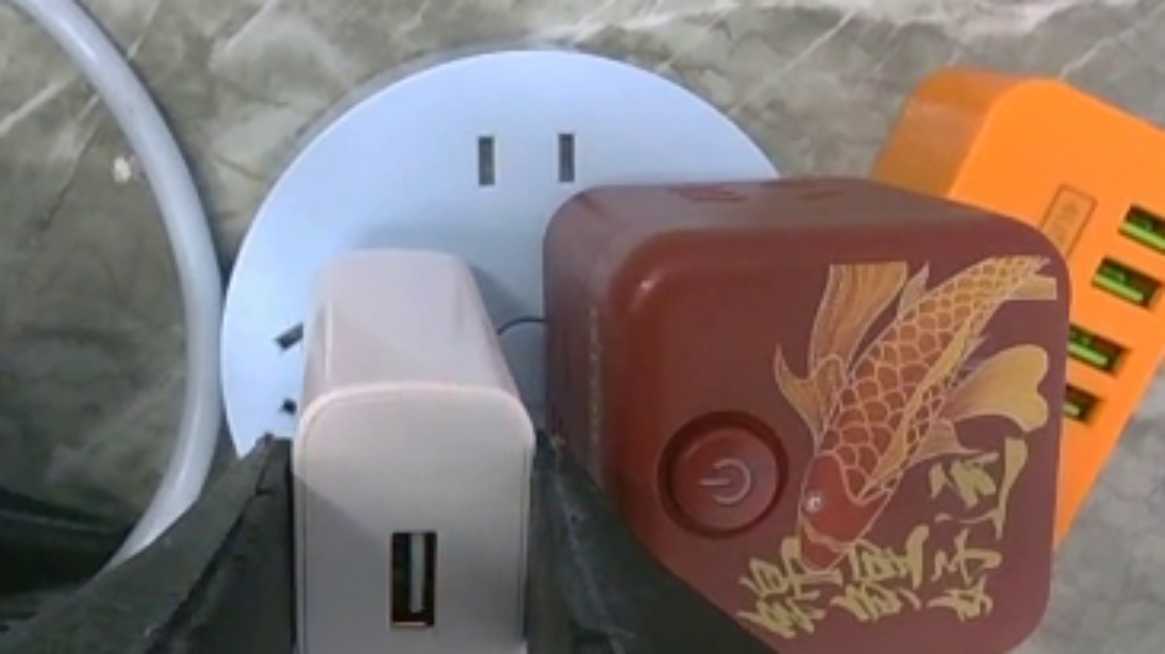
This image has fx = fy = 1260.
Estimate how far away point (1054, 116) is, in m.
0.199
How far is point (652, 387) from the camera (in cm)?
14.4
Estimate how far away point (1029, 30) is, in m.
0.228
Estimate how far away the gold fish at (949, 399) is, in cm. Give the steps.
Actual size ≈ 2.8 cm
Edge pixels: (807, 419), (1038, 388)
Size in the image = √((1038 − 807)² + (419 − 388)²) = 233 px
Distance = focal length × actual size ÷ size in the image = 1260 × 2.8 ÷ 233 = 15.1 cm
